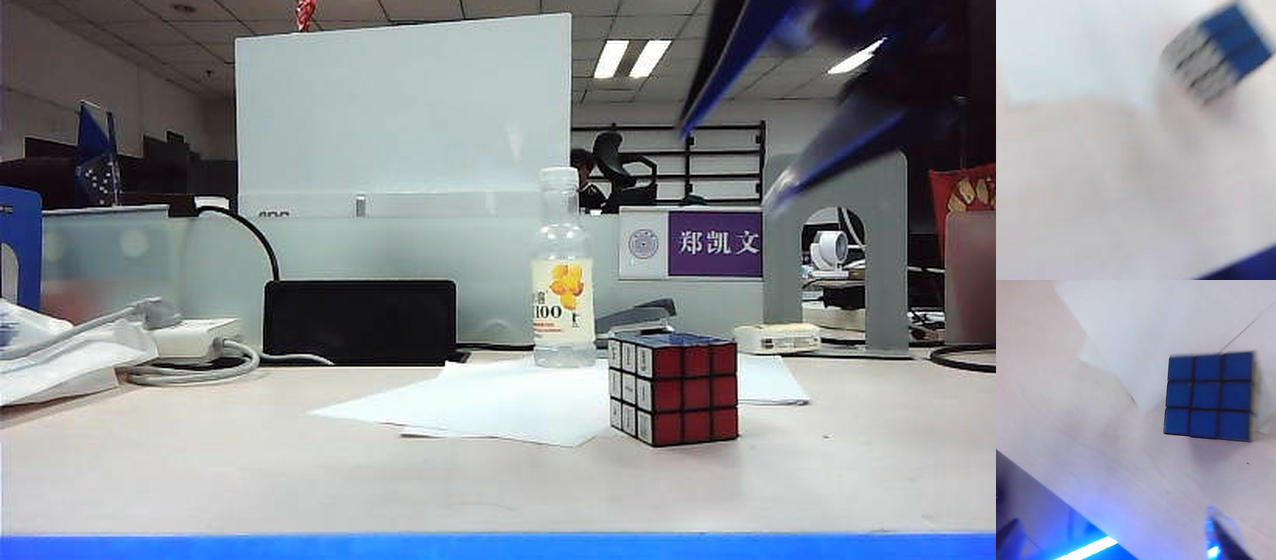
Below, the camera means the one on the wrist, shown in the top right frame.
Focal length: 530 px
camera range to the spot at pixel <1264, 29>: 51 centimetres
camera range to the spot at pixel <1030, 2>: 41 centimetres
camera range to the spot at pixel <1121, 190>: 39 centimetres
